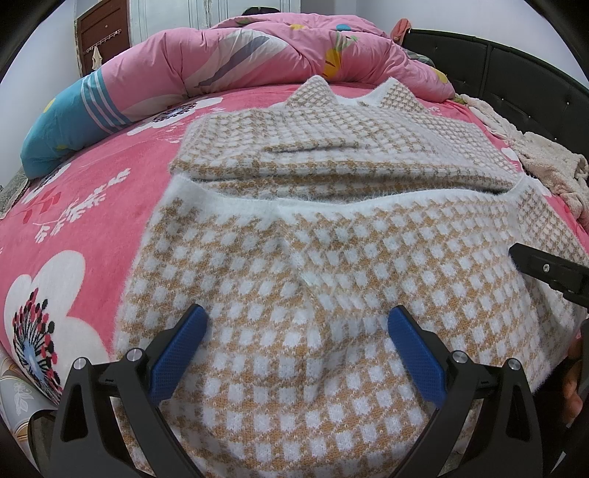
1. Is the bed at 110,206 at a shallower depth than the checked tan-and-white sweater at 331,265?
no
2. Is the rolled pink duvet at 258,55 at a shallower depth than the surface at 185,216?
no
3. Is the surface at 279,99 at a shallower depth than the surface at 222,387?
no
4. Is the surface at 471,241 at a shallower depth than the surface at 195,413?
no
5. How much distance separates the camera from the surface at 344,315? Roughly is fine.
about 10 centimetres
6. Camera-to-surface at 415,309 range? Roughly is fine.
about 9 centimetres
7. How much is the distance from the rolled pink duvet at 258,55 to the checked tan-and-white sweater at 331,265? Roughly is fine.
about 65 centimetres
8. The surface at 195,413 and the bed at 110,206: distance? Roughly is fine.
about 21 centimetres
